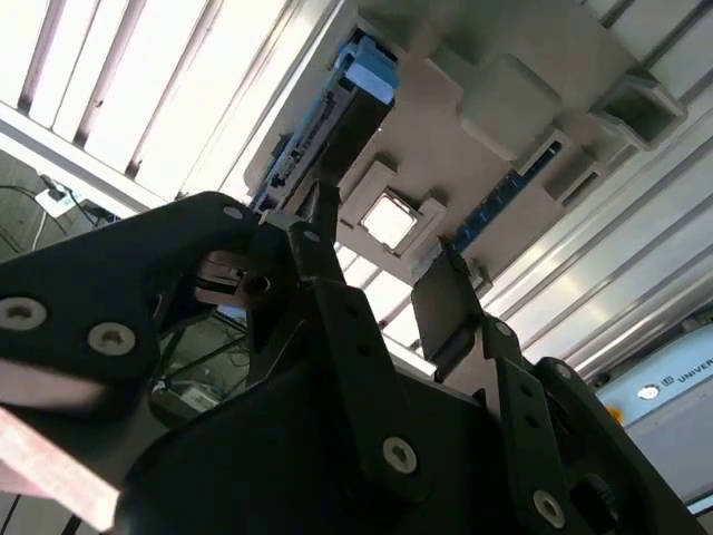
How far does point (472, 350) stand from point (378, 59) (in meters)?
0.097

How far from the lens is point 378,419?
6.8cm

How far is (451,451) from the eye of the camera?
0.077 m

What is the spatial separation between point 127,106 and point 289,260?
0.888 ft

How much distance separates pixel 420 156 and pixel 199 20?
0.548 ft

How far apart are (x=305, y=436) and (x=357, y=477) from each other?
0.038 feet

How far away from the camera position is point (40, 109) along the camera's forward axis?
1.014ft

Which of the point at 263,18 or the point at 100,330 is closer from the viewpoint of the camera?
the point at 100,330

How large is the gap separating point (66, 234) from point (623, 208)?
1.430m

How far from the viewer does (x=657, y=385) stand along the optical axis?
15.05 inches

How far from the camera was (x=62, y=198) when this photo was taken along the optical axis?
1229 mm

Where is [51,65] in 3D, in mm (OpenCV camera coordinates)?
(-204, -135, 294)

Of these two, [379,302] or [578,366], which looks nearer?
[379,302]

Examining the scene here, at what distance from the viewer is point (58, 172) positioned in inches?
13.02

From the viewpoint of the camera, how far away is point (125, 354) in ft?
0.206

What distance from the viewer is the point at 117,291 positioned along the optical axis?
0.071 metres

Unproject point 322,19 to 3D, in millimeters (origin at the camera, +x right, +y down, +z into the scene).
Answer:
(-20, -154, 275)

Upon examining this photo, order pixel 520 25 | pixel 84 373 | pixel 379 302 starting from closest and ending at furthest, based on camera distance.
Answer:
pixel 84 373 < pixel 520 25 < pixel 379 302

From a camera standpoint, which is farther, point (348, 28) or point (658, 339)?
point (658, 339)

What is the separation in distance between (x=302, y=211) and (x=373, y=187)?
0.495 feet

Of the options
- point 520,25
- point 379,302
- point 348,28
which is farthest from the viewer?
point 379,302

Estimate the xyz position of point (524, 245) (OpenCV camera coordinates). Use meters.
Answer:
(0.134, -0.016, 0.349)

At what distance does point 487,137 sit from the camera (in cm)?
16.5
